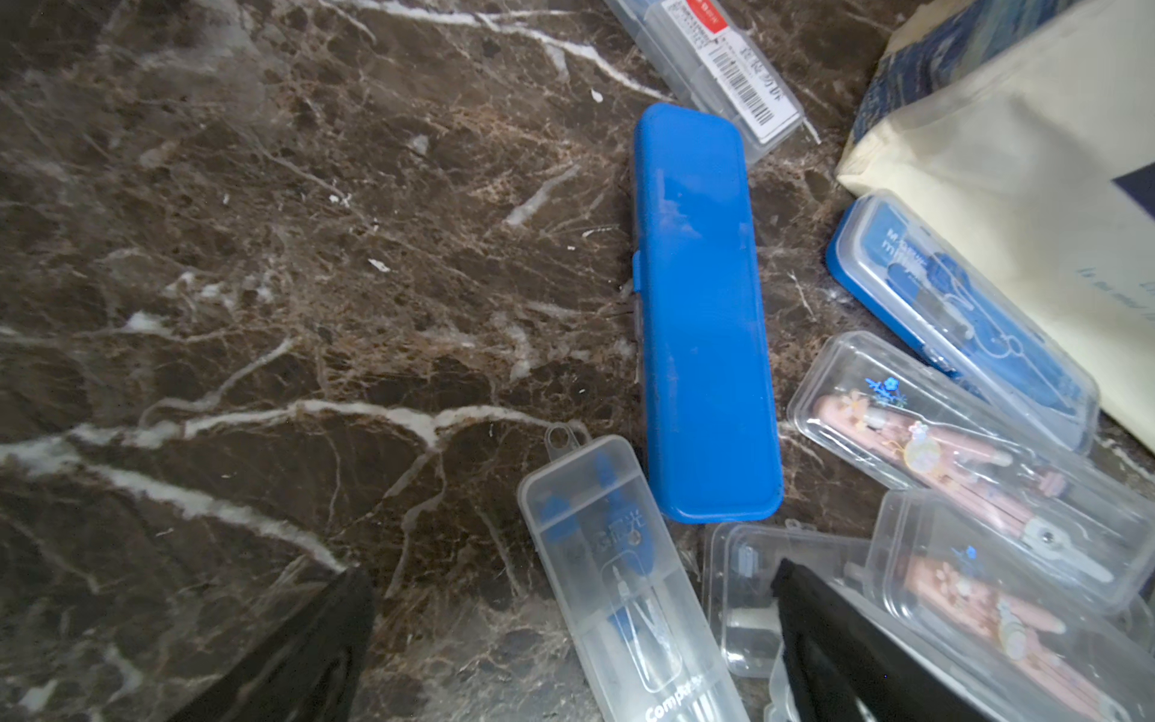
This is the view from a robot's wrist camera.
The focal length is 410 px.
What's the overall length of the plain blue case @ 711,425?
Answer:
The longest side of the plain blue case @ 711,425 is approximately 15.7 cm.
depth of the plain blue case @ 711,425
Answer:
The distance between the lens and the plain blue case @ 711,425 is 14.9 cm.
